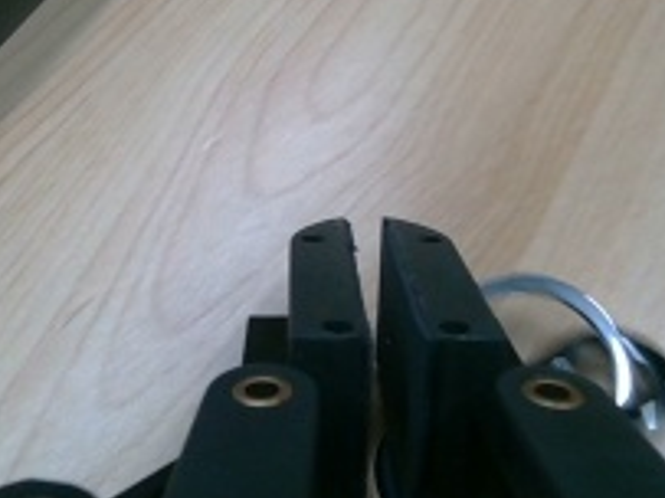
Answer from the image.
**Question:** What distance is the surface at (299, 113) from the camera at?
(1) 13.8 cm
(2) 24.8 cm
**Answer:** 1

**Question:** Can you tell how far the surface at (319, 211) is from the camera?
(1) 21.7 cm
(2) 4.4 cm
(3) 12.7 cm
(4) 7.5 cm
**Answer:** 3

**Question:** Would the surface at (427, 204) be more than 30 cm from the camera in this shot?
(1) No
(2) Yes
**Answer:** 1

**Question:** How far back from the lens is the surface at (27, 201)?
(1) 13.0 cm
(2) 7.3 cm
(3) 22.9 cm
(4) 40.4 cm
**Answer:** 1

**Question:** For the surface at (656, 208) and the surface at (201, 437), how much farther from the camera is the first?
(1) 6.4 cm
(2) 13.4 cm
**Answer:** 1

**Question:** Determine whether the surface at (424, 368) is positioned at a distance of less than 11 cm from the camera.
(1) Yes
(2) No
**Answer:** 1

